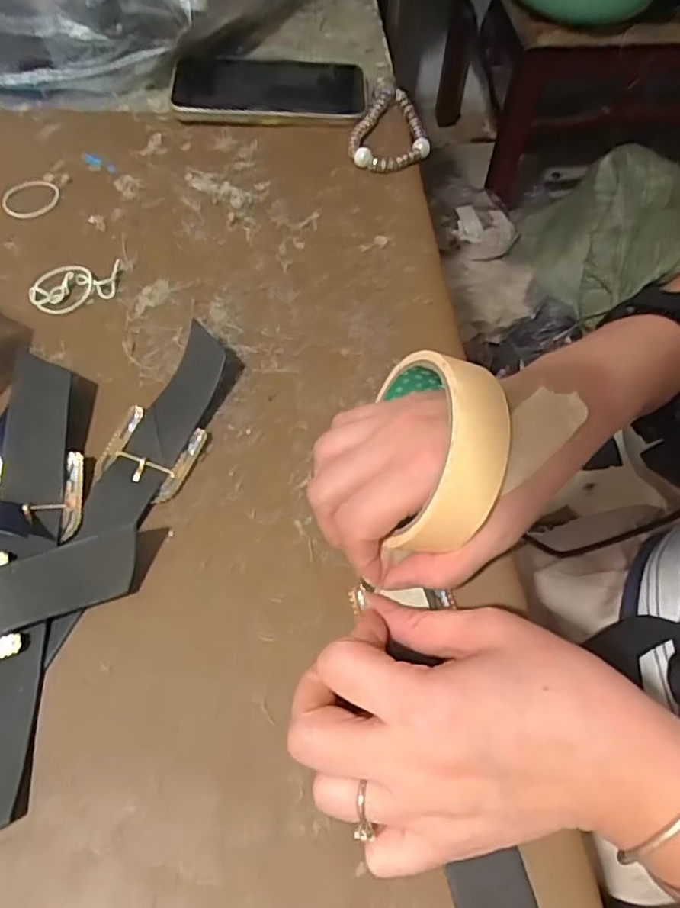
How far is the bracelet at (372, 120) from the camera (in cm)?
47.3
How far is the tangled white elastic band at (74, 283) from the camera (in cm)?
38.6
